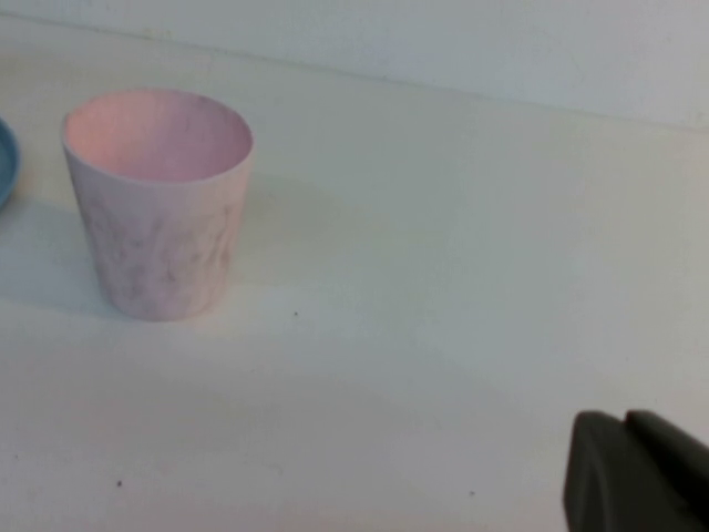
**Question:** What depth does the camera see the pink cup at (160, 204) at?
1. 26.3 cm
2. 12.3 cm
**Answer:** 1

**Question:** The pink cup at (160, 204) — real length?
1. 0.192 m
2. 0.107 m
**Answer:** 2

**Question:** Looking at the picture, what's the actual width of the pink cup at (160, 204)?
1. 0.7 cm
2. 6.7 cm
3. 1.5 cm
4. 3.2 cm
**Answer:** 2

